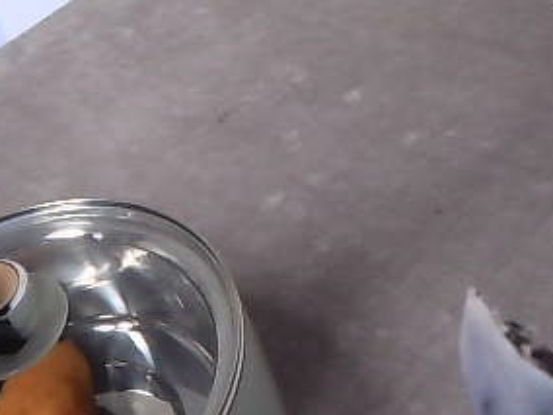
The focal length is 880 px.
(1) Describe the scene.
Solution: A round, shiny container with a clear cover sits at the lower left on a grey surface, with something orange-brown beside the cover's knob. At the lower right is part of a pale, pointed object with dark marks. Most of the surface between and above them is empty.
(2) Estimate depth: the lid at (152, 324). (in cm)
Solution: 55.6
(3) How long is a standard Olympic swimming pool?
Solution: An Olympic swimming pool is 50 metres long.
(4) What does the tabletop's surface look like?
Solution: Mottled grey with pale blotches
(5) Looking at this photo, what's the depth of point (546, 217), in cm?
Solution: 65.3
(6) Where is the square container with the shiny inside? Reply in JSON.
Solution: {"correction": "The container with the shiny inside is round, not square", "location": "lower left"}
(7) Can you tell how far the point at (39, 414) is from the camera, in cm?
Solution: 46.4
